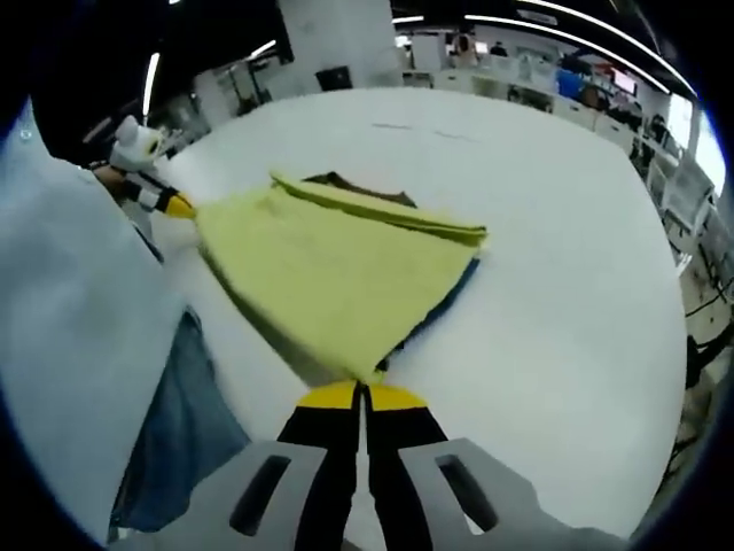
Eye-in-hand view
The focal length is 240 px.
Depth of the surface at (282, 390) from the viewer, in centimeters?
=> It's roughly 17.1 centimeters from the lens.
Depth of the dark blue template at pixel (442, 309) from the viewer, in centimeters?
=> It's roughly 19.2 centimeters from the lens.
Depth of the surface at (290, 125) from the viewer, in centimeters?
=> It's roughly 71.4 centimeters from the lens.
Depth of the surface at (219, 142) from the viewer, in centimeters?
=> It's roughly 92.3 centimeters from the lens.
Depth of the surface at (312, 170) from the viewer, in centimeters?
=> It's roughly 40.5 centimeters from the lens.
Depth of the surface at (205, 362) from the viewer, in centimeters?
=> It's roughly 17.6 centimeters from the lens.
